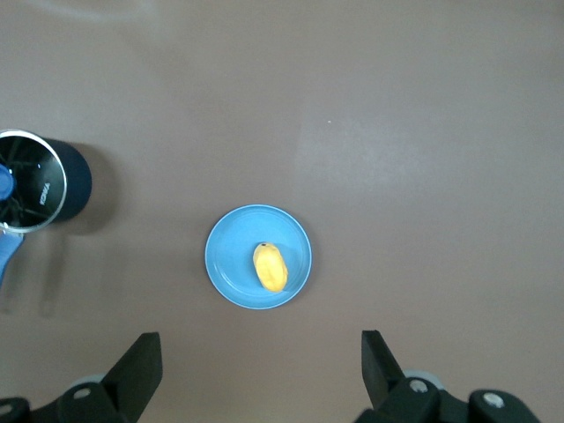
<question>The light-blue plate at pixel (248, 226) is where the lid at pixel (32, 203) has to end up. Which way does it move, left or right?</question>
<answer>Right</answer>
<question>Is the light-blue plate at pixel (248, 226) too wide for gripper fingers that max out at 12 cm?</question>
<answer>Yep</answer>
